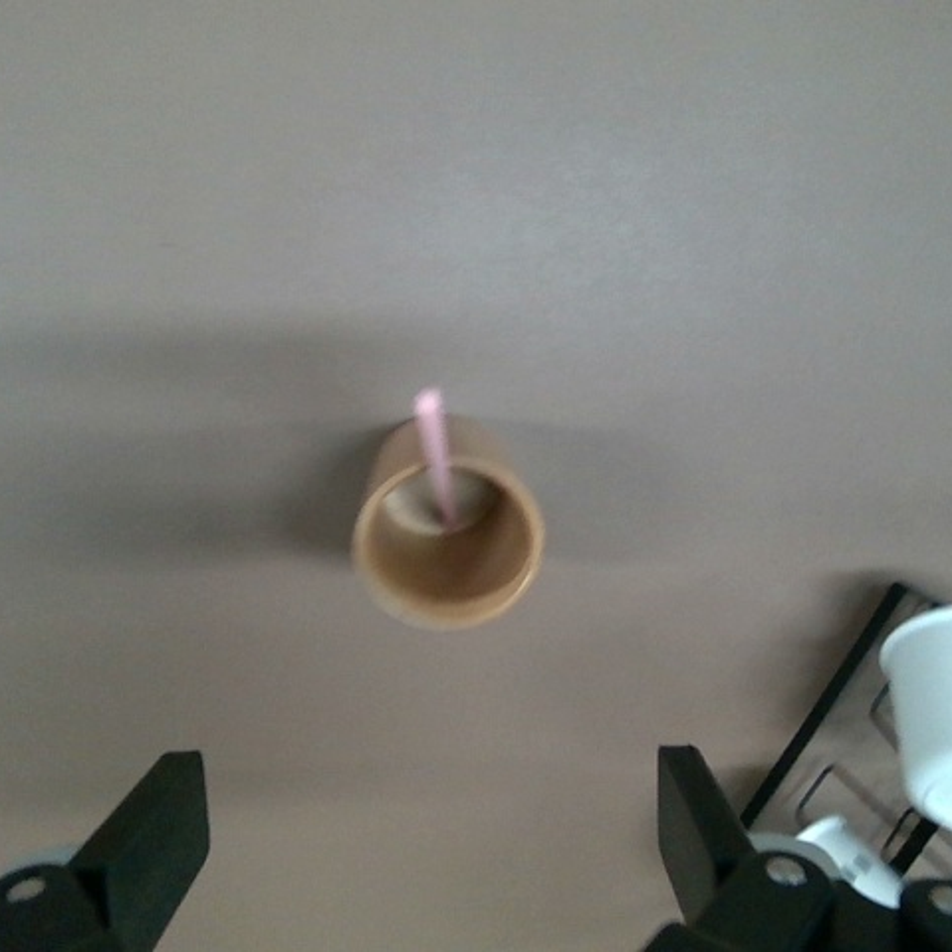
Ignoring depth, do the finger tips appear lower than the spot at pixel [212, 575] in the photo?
Yes.

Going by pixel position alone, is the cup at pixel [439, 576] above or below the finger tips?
Above.

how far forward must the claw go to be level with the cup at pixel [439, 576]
9.4 in.

